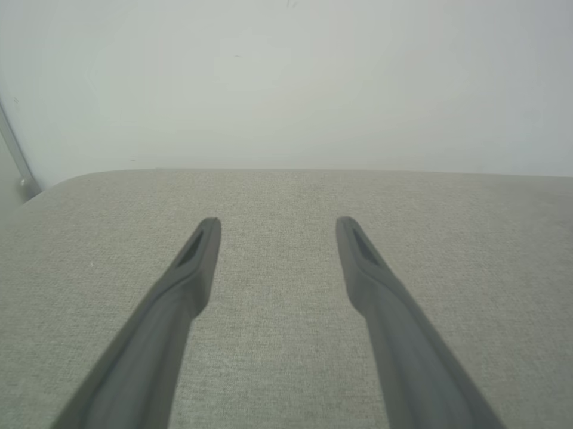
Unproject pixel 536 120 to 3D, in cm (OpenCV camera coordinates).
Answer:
(57.4, -21.6, 63.8)

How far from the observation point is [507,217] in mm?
356

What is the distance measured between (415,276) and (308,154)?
475 mm

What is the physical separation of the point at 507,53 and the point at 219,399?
2.516ft

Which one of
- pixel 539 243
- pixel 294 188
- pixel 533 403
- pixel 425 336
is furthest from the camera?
pixel 294 188

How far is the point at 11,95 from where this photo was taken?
25.27 inches

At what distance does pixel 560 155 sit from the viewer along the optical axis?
2.240ft

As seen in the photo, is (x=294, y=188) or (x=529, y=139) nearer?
(x=294, y=188)

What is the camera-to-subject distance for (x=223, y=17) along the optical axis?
1.802 feet

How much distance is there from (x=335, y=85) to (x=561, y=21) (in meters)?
0.463

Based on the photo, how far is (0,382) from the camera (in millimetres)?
196

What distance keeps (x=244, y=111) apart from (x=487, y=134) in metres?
0.562

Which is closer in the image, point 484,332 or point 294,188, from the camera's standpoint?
point 484,332

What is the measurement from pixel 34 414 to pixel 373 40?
2.271 feet

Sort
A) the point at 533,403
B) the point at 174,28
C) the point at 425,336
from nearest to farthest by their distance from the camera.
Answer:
the point at 425,336
the point at 533,403
the point at 174,28

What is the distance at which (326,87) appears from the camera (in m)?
0.614

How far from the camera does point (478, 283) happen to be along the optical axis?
0.869 feet

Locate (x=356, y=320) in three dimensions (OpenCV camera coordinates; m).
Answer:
(0.056, 0.085, 0.236)

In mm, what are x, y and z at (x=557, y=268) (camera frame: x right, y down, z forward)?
(267, 54, 278)

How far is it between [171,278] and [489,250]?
0.330 metres

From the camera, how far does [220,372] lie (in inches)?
8.06

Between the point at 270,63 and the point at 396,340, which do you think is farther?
the point at 270,63

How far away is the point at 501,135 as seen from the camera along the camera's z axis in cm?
66.0
